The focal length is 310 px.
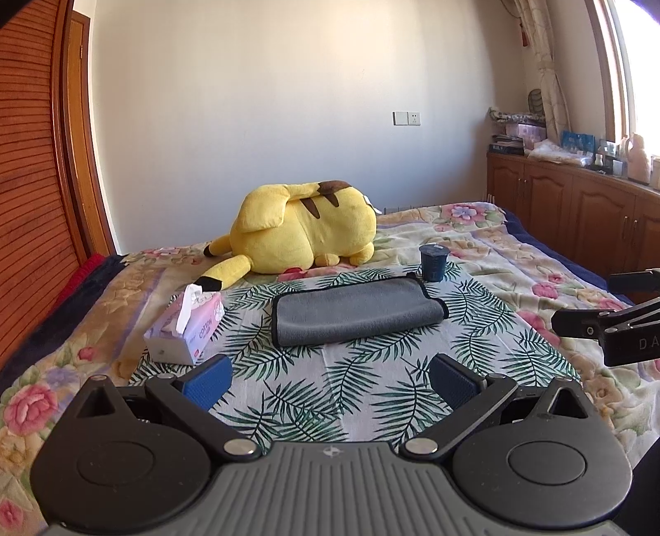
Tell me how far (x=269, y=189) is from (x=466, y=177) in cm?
155.9

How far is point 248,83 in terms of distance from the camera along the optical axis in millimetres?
1398

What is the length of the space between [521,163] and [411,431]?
1740 millimetres

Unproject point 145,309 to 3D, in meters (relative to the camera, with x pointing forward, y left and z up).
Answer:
(0.622, 0.439, -0.055)

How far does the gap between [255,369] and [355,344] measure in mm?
158

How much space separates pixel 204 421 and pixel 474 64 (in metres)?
2.241

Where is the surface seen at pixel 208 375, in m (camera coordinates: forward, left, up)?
(0.112, 0.050, -0.036)

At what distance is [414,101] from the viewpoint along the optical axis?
61.34 inches

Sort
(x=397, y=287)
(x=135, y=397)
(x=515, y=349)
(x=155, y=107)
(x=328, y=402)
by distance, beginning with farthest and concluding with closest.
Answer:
(x=155, y=107), (x=397, y=287), (x=515, y=349), (x=328, y=402), (x=135, y=397)

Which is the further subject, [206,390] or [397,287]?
[397,287]

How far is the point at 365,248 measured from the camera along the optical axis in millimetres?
817

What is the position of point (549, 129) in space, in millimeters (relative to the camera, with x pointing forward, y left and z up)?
(1337, -1307, 946)

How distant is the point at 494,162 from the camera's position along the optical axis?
66.29 inches

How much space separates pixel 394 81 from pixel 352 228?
1314mm

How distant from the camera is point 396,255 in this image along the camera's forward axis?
828 millimetres

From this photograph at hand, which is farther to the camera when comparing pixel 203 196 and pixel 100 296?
pixel 203 196

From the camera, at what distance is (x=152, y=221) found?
1653mm

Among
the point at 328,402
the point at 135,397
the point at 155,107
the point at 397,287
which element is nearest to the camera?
the point at 135,397

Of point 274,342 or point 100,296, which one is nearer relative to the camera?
point 274,342

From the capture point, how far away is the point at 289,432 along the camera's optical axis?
0.328m

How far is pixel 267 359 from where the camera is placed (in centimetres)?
44.5

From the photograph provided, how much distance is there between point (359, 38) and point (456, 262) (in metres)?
1.504

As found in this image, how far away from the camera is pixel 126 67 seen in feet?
3.837
